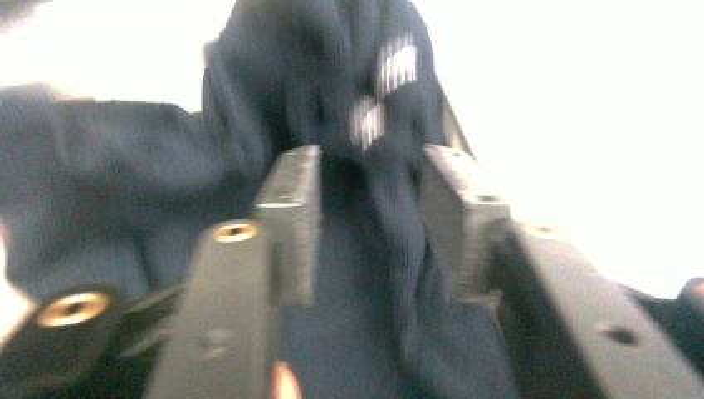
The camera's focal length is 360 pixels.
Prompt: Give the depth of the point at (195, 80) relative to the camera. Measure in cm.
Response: 23.2

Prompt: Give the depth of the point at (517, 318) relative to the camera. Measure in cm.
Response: 7.3

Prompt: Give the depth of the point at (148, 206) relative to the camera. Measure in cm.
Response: 17.9

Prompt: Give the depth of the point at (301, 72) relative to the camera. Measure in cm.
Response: 17.6

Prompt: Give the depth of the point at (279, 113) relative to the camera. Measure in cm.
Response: 18.7

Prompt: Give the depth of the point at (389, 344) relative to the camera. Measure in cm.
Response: 17.1

